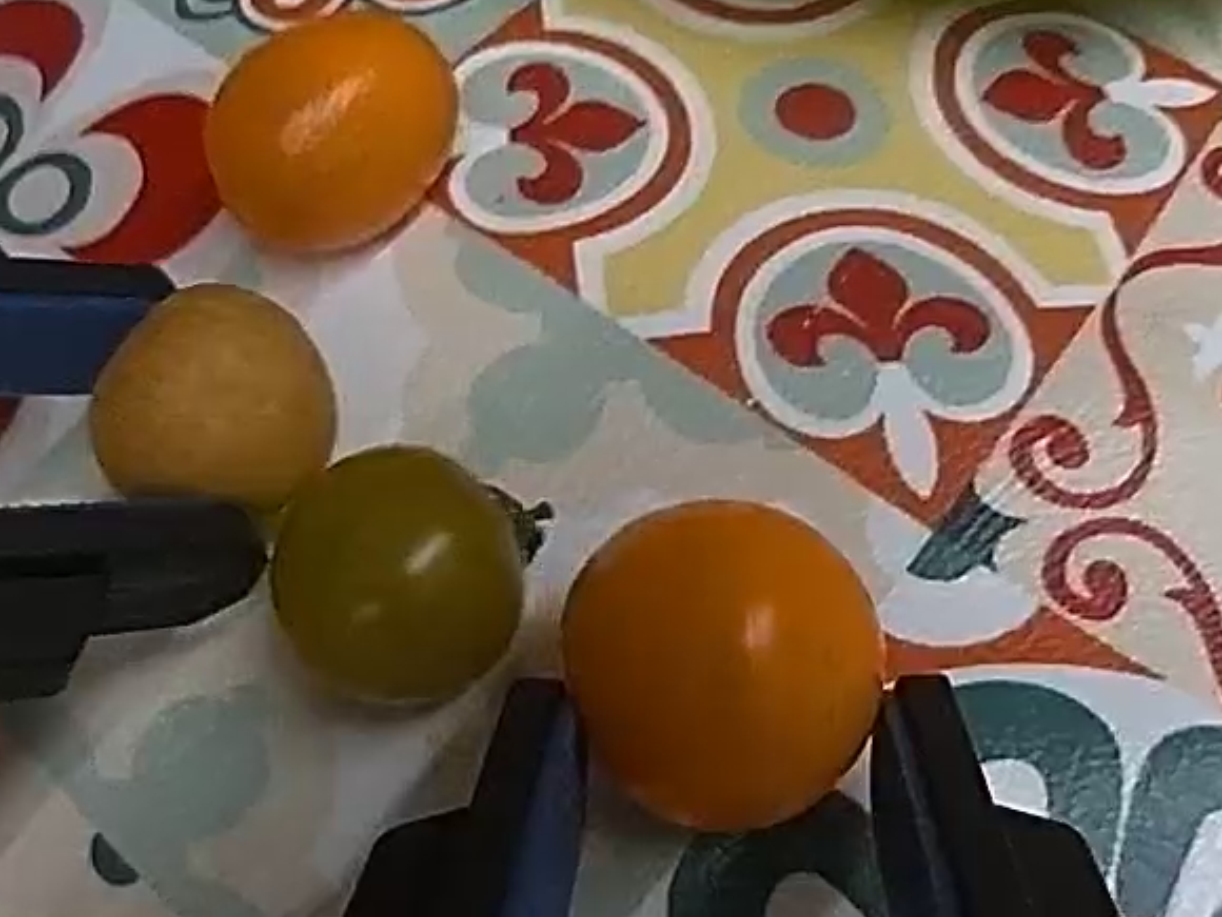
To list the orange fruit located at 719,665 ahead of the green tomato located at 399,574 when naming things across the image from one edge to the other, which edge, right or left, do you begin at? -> right
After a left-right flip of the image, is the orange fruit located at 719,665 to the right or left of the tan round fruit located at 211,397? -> left
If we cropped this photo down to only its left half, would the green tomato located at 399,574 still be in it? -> yes
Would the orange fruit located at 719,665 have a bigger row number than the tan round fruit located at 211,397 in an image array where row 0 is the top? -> yes
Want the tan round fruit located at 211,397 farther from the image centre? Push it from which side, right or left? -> right
